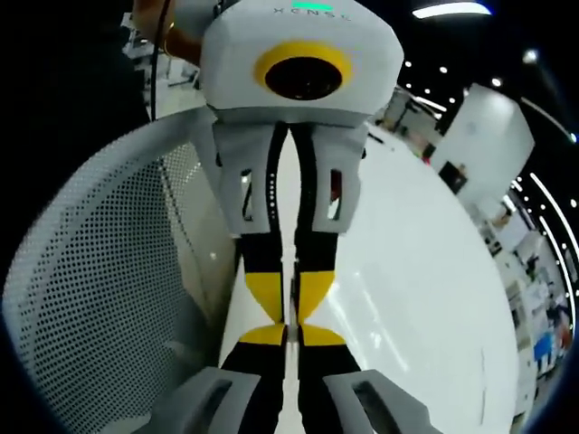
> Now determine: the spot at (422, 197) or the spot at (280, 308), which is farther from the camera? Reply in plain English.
It's the spot at (422, 197).
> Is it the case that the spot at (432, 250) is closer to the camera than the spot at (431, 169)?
yes
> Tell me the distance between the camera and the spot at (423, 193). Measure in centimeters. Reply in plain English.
63.7 cm.
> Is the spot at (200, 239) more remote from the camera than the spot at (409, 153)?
no
